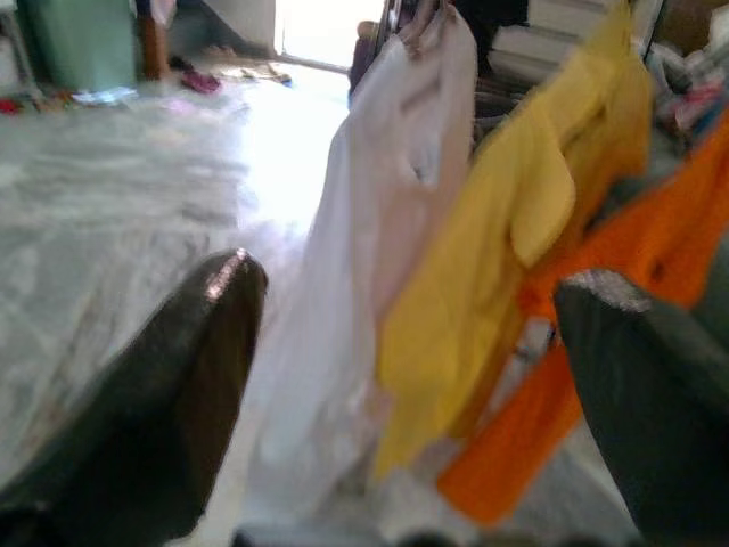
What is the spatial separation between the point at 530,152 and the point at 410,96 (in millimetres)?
115

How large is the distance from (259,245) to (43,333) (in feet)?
1.838

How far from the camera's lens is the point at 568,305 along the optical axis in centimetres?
9.2

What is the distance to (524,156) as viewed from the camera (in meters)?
0.396

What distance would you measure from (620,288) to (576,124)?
1.270 feet

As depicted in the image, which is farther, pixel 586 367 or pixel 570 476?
pixel 570 476

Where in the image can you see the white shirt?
(376, 262)

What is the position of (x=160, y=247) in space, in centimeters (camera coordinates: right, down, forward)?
(-55.5, -5.6, 124.0)

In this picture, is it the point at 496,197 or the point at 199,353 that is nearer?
the point at 199,353

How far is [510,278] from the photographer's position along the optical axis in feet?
1.464

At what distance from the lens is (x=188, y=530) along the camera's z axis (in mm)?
75

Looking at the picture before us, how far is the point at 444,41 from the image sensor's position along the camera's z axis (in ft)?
1.191

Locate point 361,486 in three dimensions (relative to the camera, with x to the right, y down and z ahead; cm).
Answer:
(-0.8, 39.6, 83.9)

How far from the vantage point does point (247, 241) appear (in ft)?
4.400

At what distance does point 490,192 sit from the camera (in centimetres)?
40.7

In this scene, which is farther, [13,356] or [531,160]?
[13,356]

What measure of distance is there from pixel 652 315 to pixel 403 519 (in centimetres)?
85.8

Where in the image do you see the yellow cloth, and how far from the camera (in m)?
[525,228], 0.410 m

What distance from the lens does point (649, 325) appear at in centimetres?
7.2
